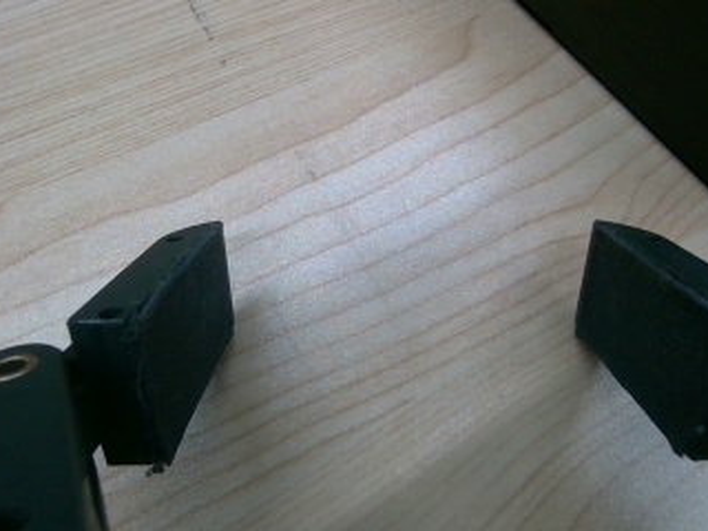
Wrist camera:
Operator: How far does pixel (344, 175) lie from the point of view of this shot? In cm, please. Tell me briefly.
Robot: In camera coordinates, pixel (344, 175) has a depth of 11.7 cm.
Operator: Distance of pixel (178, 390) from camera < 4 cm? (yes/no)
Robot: No.
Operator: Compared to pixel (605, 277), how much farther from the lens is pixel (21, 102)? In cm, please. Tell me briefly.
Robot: Relative to the camera, pixel (21, 102) is deeper than pixel (605, 277) by 4.4 cm.
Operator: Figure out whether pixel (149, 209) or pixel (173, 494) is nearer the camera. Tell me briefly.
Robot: Depth-wise, of pixel (173, 494) and pixel (149, 209), the nearer is pixel (173, 494).
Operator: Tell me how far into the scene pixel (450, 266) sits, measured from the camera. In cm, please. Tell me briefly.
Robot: Pixel (450, 266) lies at roughly 10.6 cm from the camera.
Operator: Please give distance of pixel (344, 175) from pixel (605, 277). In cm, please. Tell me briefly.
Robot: Between pixel (344, 175) and pixel (605, 277), the distance is 6.2 cm.
